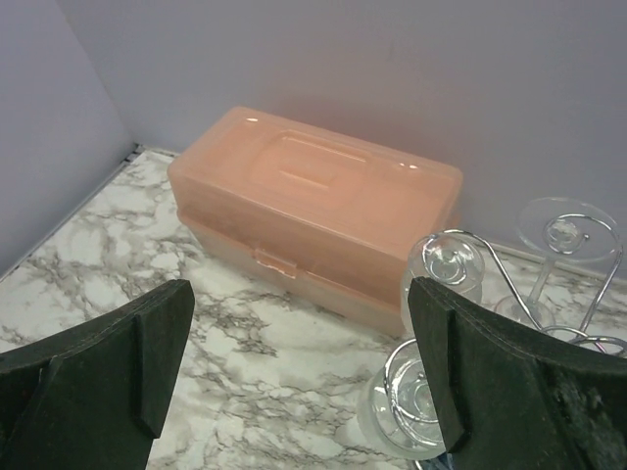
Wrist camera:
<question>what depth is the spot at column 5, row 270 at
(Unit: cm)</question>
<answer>77.0 cm.</answer>
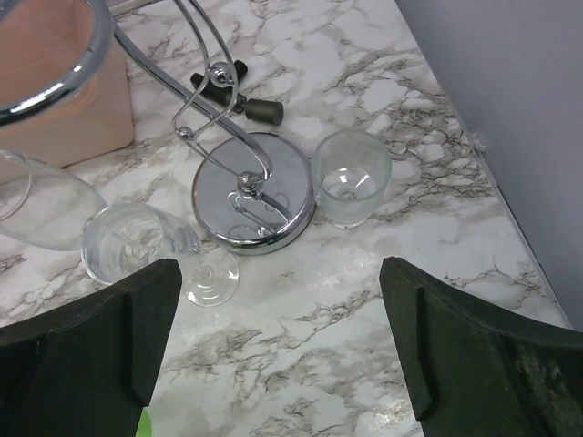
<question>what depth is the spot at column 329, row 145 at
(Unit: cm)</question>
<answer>32.6 cm.</answer>
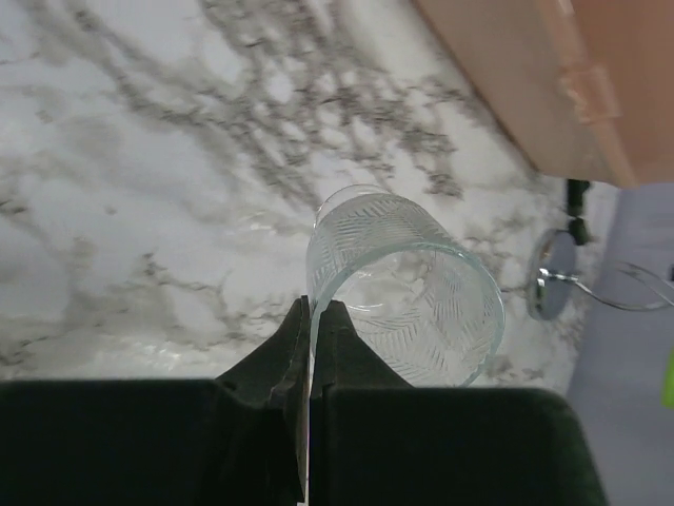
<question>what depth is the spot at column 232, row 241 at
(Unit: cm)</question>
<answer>28.3 cm.</answer>
